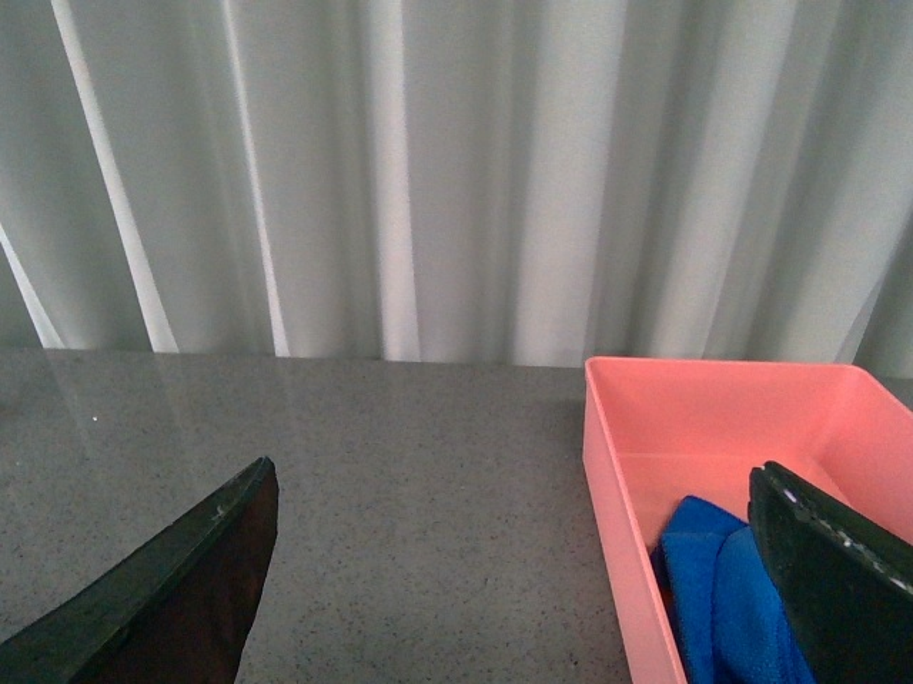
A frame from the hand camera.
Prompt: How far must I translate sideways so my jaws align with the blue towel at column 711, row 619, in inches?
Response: right 6 in

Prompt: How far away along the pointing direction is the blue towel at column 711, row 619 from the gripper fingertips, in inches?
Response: 5 in

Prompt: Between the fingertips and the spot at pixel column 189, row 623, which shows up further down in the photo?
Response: the spot at pixel column 189, row 623

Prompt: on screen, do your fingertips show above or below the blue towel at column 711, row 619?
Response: above

